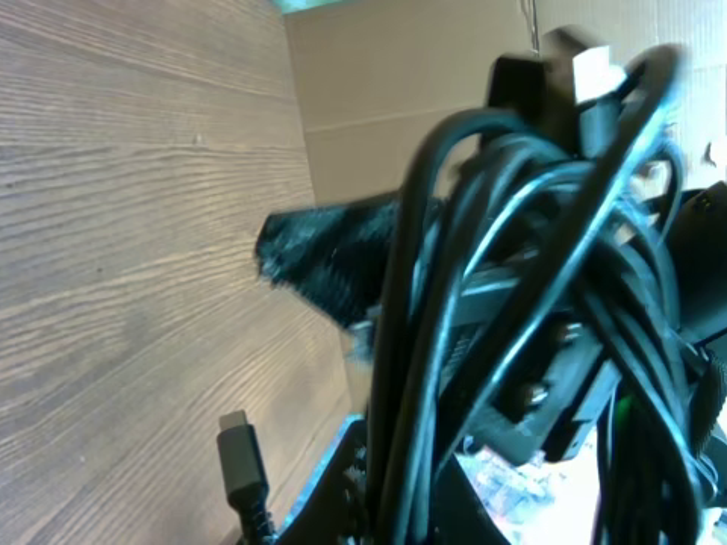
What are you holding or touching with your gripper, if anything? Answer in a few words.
A bundle of black cable

Which is farther from the spot the photo was taken from, the cardboard located at 403,76 or the spot at 256,308?
The cardboard located at 403,76.

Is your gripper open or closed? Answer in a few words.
Unclear; the jaws are mostly hidden

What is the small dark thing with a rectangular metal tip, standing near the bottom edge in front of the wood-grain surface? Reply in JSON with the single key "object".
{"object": "cable connector"}

